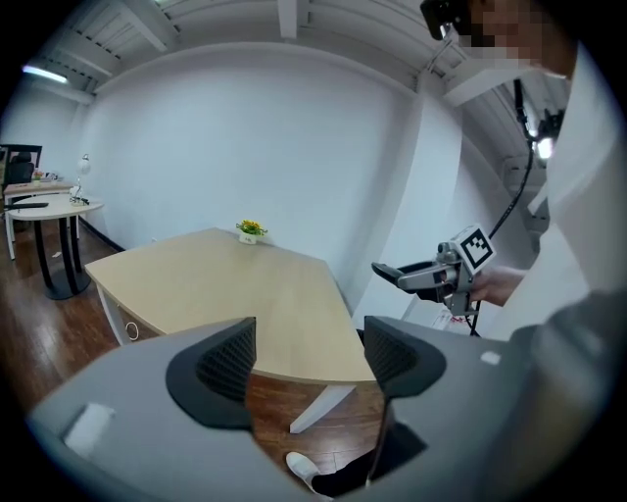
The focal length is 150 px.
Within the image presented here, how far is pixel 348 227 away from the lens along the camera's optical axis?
126.3 centimetres

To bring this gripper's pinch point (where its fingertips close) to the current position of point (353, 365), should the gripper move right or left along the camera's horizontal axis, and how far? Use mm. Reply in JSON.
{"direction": "right", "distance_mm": 101}

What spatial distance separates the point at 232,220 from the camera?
3.817ft

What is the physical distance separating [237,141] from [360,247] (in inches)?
56.19

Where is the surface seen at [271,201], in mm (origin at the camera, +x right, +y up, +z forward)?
(-345, 394, 1151)

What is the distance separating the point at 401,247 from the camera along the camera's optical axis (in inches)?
40.81

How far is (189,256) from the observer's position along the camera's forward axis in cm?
58.8

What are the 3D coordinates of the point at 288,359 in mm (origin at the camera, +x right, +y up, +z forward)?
(-64, -273, 315)

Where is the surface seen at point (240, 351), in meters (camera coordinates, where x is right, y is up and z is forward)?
(-0.040, -0.056, 0.067)

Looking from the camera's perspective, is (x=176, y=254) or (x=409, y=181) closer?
(x=176, y=254)

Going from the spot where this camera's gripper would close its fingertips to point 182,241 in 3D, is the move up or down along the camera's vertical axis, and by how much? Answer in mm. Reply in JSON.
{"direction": "up", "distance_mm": 100}

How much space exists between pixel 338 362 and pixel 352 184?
1.217m

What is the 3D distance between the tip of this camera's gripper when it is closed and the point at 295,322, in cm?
40.3

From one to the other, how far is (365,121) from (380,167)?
0.446m

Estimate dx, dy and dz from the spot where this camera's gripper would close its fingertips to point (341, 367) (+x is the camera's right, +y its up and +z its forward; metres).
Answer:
(0.065, -0.261, 0.221)

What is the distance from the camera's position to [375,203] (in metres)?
1.232

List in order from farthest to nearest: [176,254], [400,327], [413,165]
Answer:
[413,165] → [176,254] → [400,327]

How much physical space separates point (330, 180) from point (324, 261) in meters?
0.687

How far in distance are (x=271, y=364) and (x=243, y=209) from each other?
1.163 m

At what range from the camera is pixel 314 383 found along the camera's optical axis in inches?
11.27

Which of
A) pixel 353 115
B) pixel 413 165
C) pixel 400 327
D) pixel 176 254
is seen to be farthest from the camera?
pixel 353 115

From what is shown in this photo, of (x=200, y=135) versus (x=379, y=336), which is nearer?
(x=379, y=336)

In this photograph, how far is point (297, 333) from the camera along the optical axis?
41.0 cm

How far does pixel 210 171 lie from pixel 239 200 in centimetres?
40.2

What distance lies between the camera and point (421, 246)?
1028 millimetres

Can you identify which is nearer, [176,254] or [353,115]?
[176,254]

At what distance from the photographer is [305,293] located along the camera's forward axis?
66.4 centimetres
